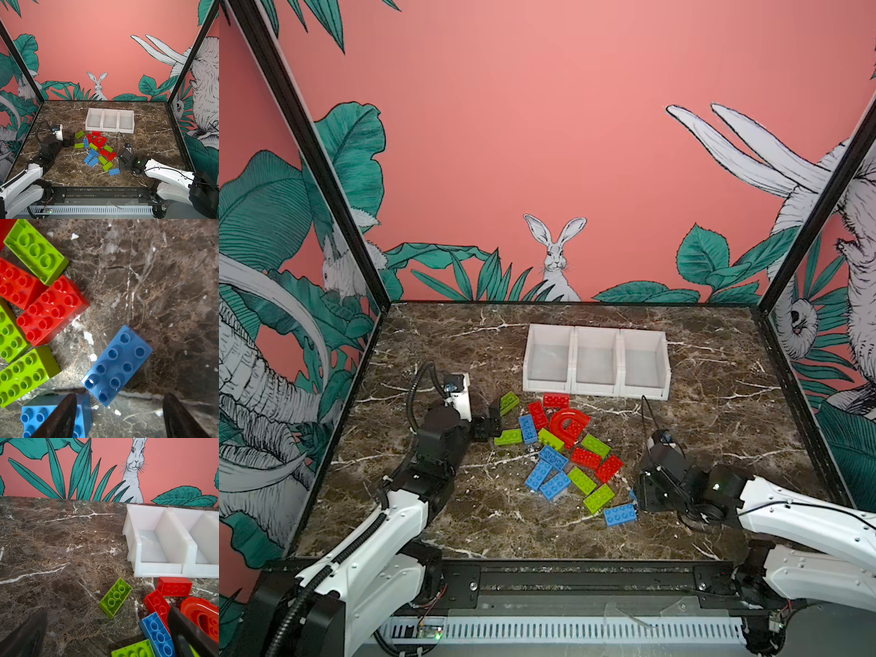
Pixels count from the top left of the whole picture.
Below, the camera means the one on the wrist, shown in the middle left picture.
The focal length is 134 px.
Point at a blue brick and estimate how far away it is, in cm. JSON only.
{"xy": [116, 363], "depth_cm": 11.4}
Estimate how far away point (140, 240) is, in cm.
12.9
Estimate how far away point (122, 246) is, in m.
0.132
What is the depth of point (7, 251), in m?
0.156
